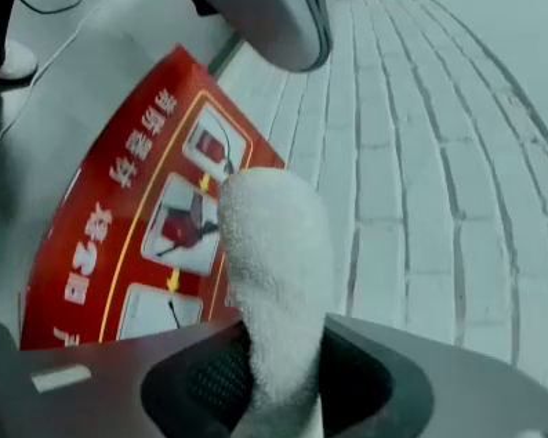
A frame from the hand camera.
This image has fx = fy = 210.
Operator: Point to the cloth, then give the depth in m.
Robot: <272, 267>, 0.079 m
